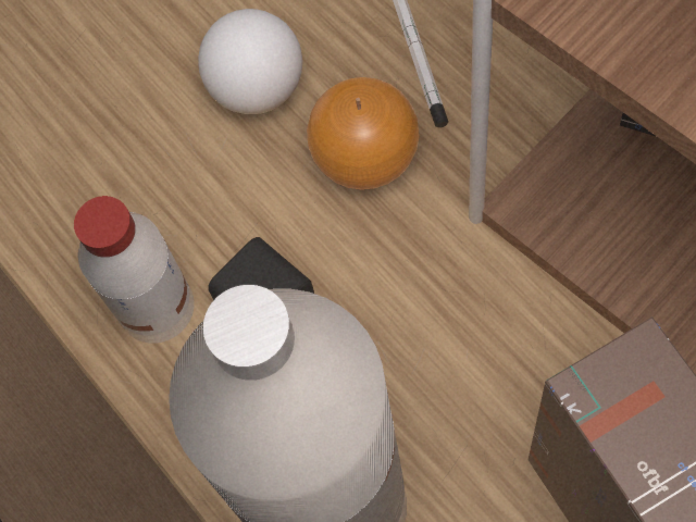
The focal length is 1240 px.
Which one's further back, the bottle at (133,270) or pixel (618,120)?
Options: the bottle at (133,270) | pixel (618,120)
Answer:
pixel (618,120)
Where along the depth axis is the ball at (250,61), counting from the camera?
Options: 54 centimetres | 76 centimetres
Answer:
76 centimetres
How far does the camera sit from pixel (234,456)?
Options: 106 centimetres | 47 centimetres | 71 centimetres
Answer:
47 centimetres
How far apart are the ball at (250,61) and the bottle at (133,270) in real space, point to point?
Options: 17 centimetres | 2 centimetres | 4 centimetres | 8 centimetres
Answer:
17 centimetres
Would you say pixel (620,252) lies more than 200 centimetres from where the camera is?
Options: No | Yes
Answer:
No
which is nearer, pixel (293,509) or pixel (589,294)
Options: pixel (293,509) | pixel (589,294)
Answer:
pixel (293,509)
